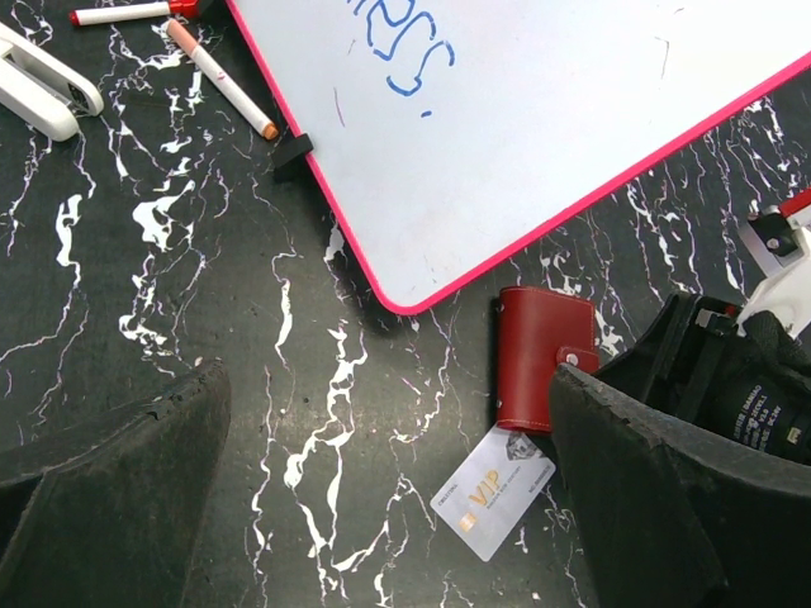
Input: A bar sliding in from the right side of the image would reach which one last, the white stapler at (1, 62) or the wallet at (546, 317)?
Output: the white stapler
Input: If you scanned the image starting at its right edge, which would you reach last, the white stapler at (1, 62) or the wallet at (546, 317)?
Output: the white stapler
